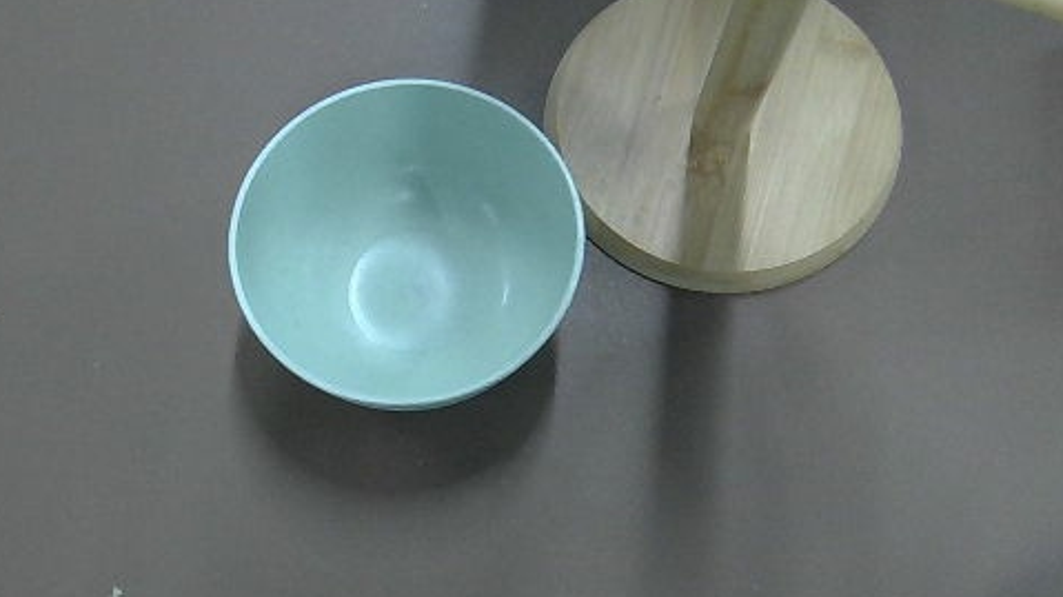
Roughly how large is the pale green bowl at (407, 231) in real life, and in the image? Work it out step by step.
Physical span ≈ 13.1 cm
Opposite edges: (229, 244), (582, 244)
Apparent span = 582 - 229 = 353 px
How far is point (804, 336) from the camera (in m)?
0.422
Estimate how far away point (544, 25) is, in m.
0.466
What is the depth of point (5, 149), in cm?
46.9
